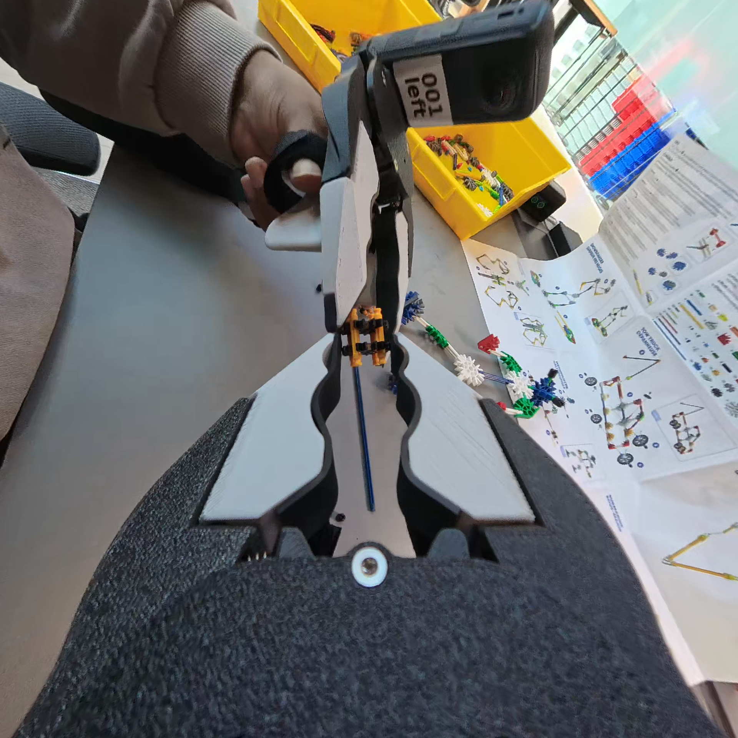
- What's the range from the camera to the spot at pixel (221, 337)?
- About 23 cm
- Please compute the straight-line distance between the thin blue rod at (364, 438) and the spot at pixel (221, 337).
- About 14 cm
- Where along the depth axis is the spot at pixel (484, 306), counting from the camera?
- About 42 cm
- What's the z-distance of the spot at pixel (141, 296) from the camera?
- About 22 cm
